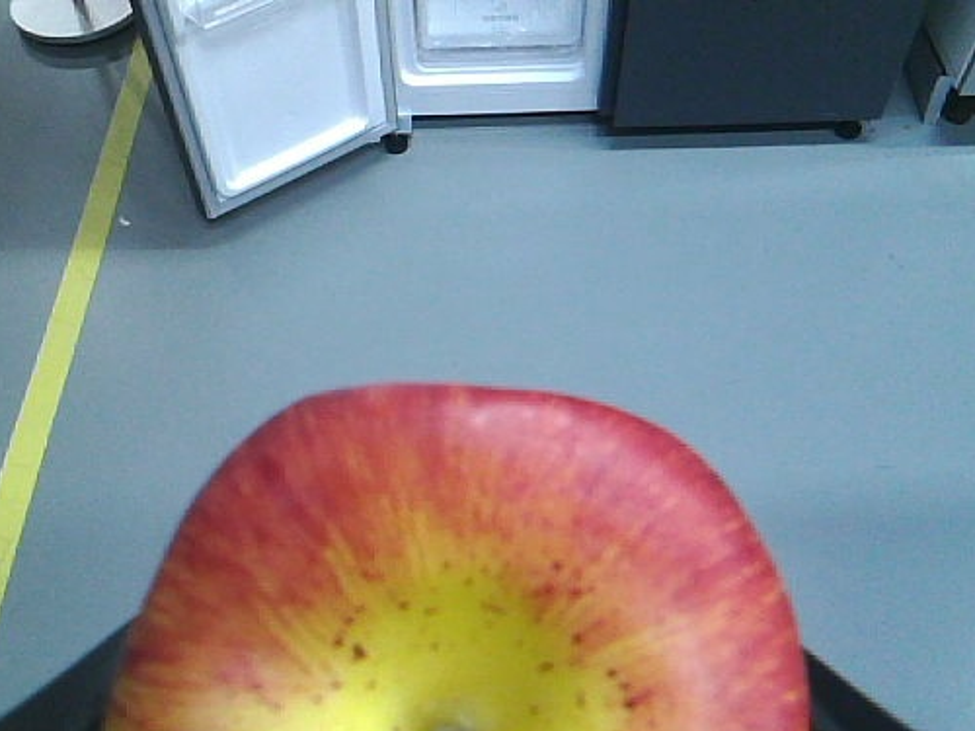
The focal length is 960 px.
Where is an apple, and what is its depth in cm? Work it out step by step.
Position in the image: (463, 673)
Endpoints: (123, 659), (802, 659)
Size in the image = 802 - 123 = 679 px
Real size ≈ 6.2 cm
Distance from the camera = focal length * real size / size in the image = 960 * 6.2 / 679 = 8.8 cm
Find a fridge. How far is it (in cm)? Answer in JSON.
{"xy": [275, 86], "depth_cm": 150.7}
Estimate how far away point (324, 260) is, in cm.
161.2
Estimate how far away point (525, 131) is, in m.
1.789
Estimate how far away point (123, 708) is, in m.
0.085
